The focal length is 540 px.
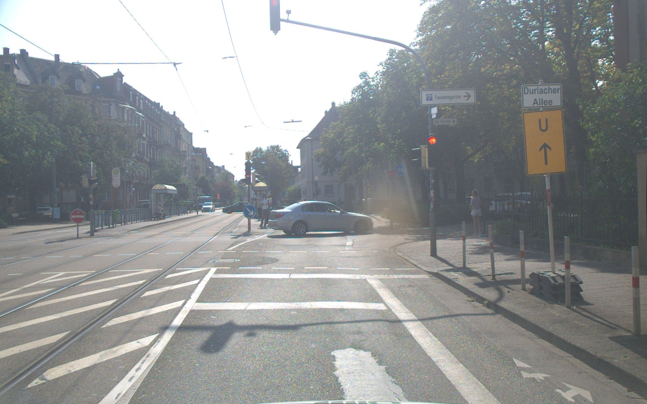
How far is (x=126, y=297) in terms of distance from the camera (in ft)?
28.7

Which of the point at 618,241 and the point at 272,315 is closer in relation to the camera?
the point at 272,315

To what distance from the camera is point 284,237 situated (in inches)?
906

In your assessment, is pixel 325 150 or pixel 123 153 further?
pixel 325 150

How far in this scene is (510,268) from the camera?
1092cm

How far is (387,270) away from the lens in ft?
39.1

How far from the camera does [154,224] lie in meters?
38.7

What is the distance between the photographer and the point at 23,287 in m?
10.3

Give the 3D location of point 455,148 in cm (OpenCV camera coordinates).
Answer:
(807, -301, 3454)

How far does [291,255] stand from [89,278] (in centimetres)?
575

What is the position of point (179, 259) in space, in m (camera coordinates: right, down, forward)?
(-4.06, 1.57, 14.82)

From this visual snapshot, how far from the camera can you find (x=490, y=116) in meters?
20.6

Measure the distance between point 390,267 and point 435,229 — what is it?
566 inches

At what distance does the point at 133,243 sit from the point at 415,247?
11.3 metres

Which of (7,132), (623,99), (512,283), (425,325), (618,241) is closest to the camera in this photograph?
(425,325)

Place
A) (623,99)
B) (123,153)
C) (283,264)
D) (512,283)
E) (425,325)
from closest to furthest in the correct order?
1. (425,325)
2. (512,283)
3. (623,99)
4. (283,264)
5. (123,153)

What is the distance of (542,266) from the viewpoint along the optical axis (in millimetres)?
10914

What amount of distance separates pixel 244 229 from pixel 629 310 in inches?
939

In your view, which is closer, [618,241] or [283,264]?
[618,241]

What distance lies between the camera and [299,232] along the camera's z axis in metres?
23.6

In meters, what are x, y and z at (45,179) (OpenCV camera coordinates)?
(-26.87, -1.74, 51.64)

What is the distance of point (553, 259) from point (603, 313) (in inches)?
218

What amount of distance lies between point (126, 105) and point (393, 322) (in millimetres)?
79614
